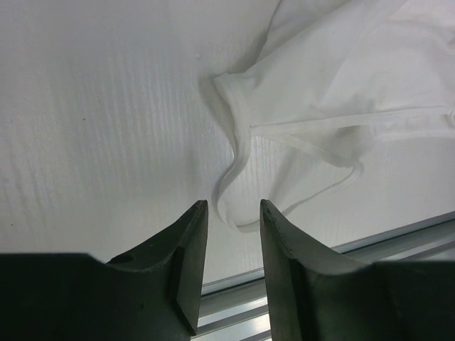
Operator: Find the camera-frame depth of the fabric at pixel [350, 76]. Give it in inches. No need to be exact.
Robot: 8
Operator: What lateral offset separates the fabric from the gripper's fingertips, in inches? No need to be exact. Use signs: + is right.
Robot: +3
